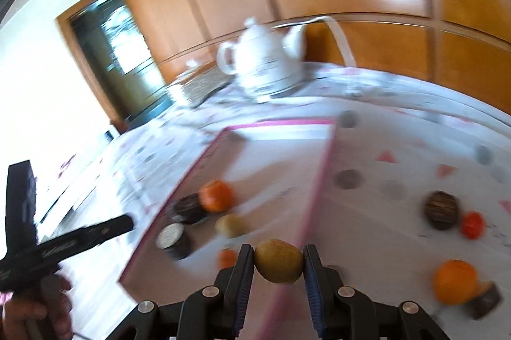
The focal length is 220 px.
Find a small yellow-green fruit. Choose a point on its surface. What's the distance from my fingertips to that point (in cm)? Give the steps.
Where the fingertips would meet: pixel (279, 252), depth ~ 12.9 cm
Small yellow-green fruit: pixel (278, 261), depth ~ 10.5 cm
Forward = object depth - fingertip depth = 10.5 - 12.9 = -2.4 cm
Right of the fingertips ~ -0.1 cm
Down from the fingertips ~ -0.2 cm
Total distance = sqrt(forward**2 + right**2 + down**2) = sqrt((-2.4)**2 + (-0.1)**2 + (-0.2)**2) = 2.4 cm
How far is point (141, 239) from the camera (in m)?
0.226
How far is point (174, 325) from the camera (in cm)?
6.1
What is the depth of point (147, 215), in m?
0.305
